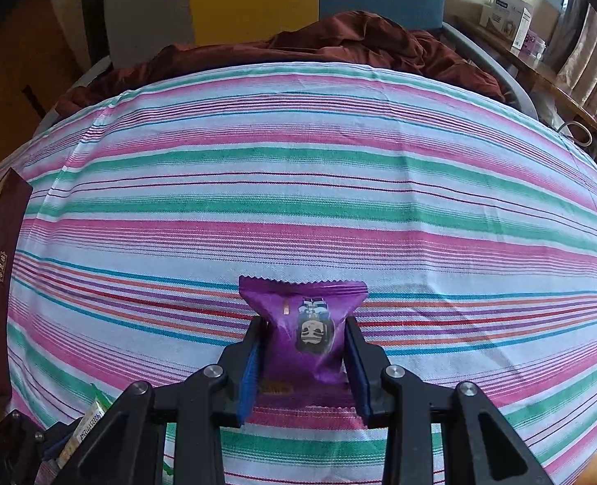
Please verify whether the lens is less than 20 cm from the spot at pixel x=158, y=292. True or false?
true
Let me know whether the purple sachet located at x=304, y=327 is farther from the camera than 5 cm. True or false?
true
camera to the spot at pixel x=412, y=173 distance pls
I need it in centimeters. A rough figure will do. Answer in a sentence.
That's 17 cm.
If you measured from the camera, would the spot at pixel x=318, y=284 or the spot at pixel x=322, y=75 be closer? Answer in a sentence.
The spot at pixel x=318, y=284 is closest.
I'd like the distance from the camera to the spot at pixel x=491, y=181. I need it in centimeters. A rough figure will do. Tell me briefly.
Approximately 16 cm.
